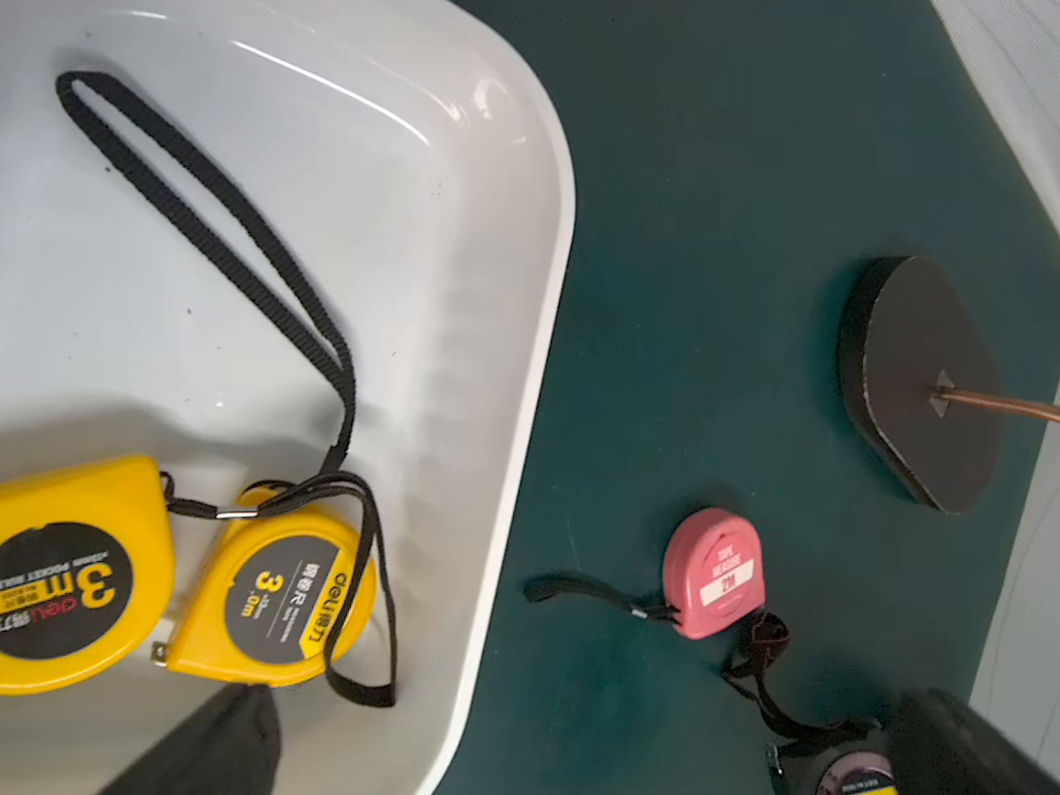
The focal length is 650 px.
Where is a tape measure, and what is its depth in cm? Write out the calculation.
Location: (33, 565)
Opposite edges: (18, 481), (66, 685)
Size in the image = sqrt((66 - 18)**2 + (685 - 481)**2) = 210 px
Actual size ~ 5.4 cm
Distance = focal length * actual size / size in the image = 650 * 5.4 / 210 = 16.7 cm
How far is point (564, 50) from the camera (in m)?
0.28
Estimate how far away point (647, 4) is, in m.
0.30
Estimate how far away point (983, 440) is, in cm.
49.1
